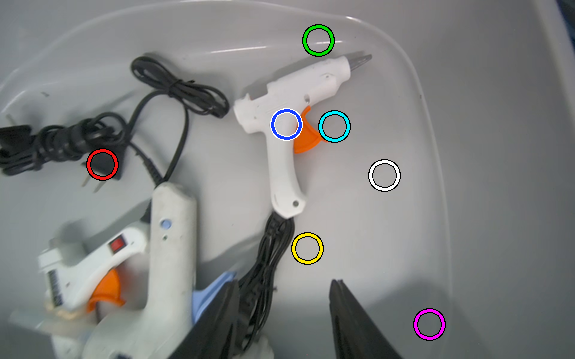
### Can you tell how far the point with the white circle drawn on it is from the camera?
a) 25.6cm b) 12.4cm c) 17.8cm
c

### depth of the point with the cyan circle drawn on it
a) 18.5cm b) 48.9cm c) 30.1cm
a

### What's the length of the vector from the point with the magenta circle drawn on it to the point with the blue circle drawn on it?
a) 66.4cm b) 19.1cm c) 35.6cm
b

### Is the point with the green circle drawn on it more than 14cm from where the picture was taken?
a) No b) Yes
b

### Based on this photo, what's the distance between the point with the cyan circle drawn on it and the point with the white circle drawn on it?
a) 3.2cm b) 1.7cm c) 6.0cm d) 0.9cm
c

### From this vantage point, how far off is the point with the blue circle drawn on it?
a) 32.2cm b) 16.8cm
b

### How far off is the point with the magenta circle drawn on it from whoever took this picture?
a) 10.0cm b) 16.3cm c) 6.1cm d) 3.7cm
b

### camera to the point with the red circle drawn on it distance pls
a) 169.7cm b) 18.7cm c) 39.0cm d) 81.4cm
b

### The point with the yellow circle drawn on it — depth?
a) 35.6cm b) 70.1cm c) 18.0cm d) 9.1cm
c

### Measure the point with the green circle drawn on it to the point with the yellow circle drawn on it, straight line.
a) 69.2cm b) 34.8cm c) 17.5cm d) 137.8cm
c

